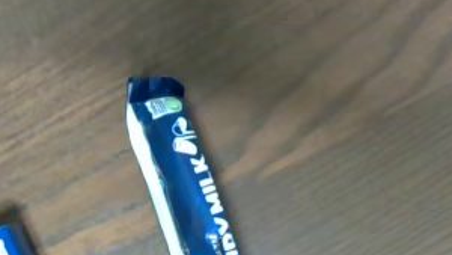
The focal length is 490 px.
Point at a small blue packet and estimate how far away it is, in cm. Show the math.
Pixel: (193, 219)
Edges: (161, 221), (219, 200)
Size in pixels = √((219 - 161)² + (221 - 200)²) = 62 px
Actual size ≈ 3.4 cm
Distance from the camera = focal length · actual size / size in pixels = 490 · 3.4 / 62 = 26.9 cm
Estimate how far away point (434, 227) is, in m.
0.260
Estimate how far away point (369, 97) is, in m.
0.268
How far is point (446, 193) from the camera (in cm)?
26.0
